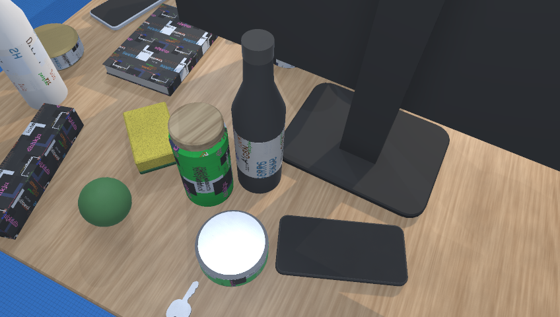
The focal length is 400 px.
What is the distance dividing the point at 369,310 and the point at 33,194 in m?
0.435

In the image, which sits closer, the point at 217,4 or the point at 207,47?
the point at 217,4

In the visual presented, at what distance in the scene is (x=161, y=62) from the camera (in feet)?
2.092

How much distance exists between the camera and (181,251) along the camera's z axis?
485 millimetres

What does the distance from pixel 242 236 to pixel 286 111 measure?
23.2cm

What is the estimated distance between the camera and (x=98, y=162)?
0.552 meters

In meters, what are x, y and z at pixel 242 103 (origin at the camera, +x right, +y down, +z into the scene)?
(-0.038, -0.056, 0.408)

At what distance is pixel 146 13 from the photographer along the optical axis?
2.420 ft

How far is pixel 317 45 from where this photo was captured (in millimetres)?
482

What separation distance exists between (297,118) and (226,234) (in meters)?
0.219

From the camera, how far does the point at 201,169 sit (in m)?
0.440

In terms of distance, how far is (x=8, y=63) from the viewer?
0.524 metres

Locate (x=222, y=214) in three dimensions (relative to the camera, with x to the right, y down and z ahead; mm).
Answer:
(-68, 67, 476)

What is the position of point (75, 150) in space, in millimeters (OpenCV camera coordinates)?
(-288, -11, 561)

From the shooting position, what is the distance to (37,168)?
50.2cm

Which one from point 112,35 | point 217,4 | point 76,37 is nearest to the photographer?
point 217,4

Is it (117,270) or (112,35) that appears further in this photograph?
(112,35)

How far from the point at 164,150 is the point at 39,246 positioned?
187 mm

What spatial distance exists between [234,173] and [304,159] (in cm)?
9.9

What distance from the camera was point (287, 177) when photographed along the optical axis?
55.0 centimetres

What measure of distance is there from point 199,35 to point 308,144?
280mm

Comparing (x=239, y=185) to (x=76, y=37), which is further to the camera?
(x=76, y=37)

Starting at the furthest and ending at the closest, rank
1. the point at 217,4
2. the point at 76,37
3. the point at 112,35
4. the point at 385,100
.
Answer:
the point at 112,35
the point at 76,37
the point at 217,4
the point at 385,100
